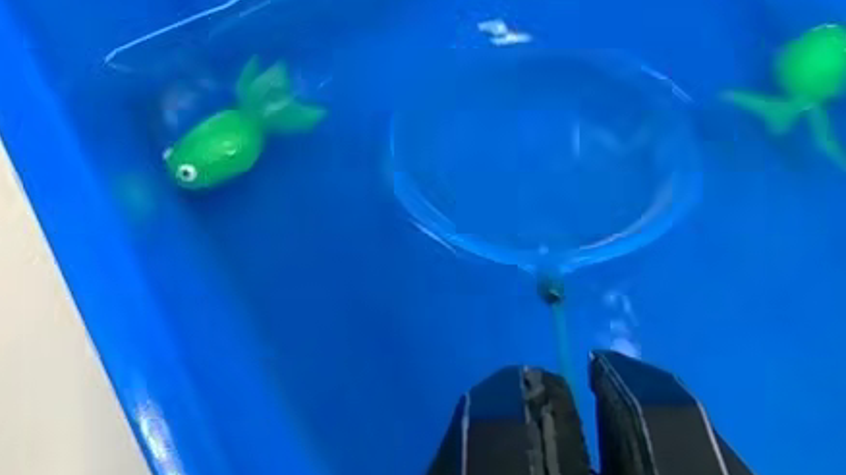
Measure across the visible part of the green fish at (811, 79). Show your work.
Actual span ≈ 2.7 cm
Endpoints: (786, 132), (838, 26)
Apparent span = √((838 − 786)² + (132 − 26)²) = 118 px
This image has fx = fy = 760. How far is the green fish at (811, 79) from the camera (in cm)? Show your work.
Distance from the camera = focal length × actual span / apparent span = 760 × 2.7 / 118 = 17.4 cm
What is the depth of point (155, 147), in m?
0.177
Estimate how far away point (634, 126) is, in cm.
18.3
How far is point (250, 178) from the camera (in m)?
0.178
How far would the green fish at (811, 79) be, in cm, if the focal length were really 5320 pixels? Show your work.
Distance from the camera = focal length × actual span / apparent span = 5320 × 2.7 / 118 = 121.7 cm
